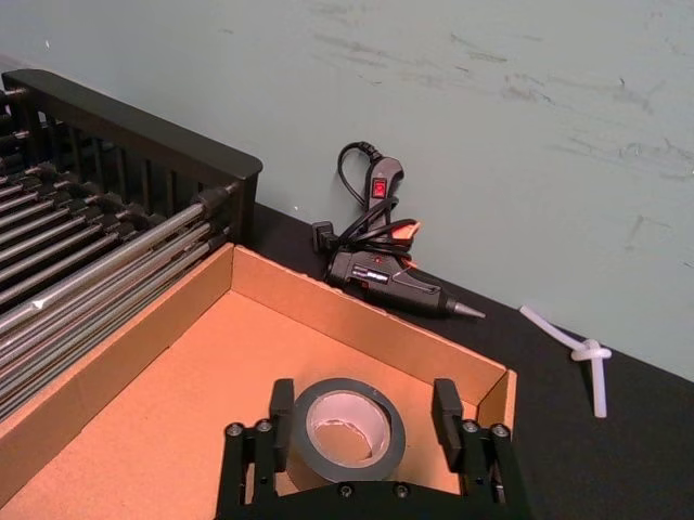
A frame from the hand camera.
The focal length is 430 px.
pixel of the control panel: Not in this picture.
the small grey-silver tape roll camera depth: 9.5 inches.
black glue gun in frame: Yes.
